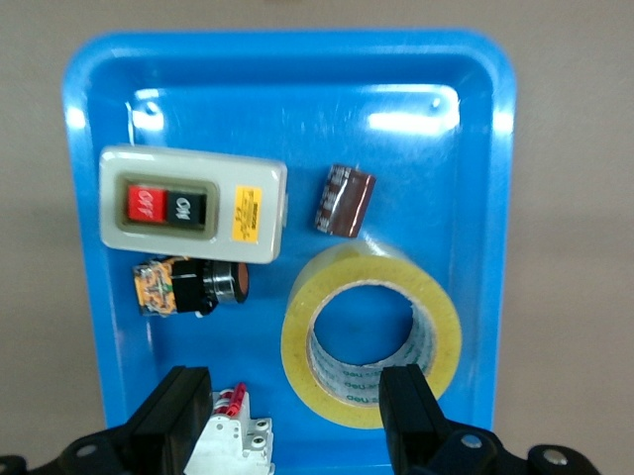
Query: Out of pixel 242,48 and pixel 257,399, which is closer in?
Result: Pixel 242,48.
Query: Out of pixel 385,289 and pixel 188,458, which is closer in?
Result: Pixel 188,458.
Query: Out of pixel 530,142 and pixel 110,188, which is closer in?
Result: Pixel 110,188.
